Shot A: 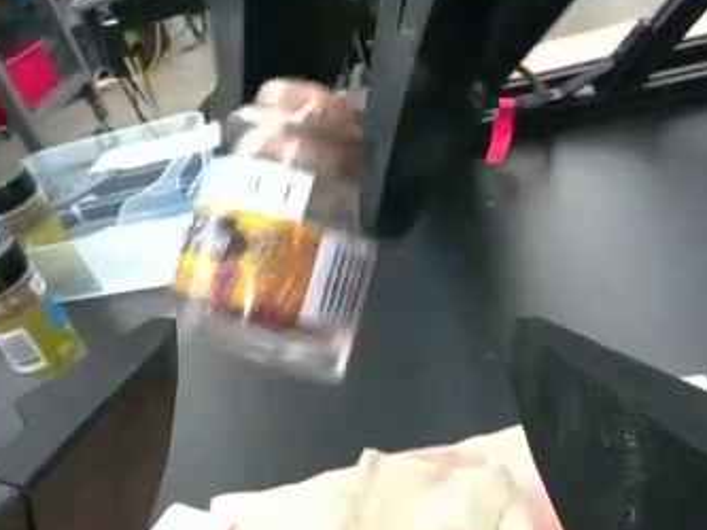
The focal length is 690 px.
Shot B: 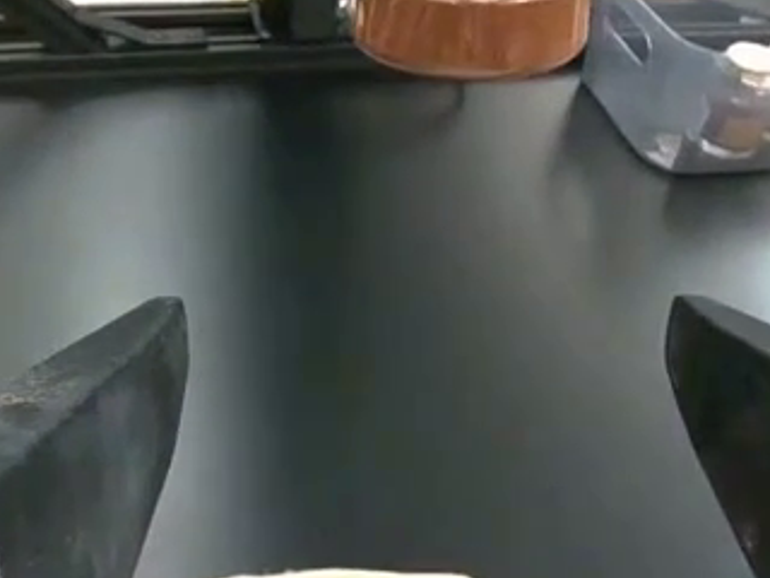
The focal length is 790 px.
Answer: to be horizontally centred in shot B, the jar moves left.
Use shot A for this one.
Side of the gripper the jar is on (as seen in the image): left
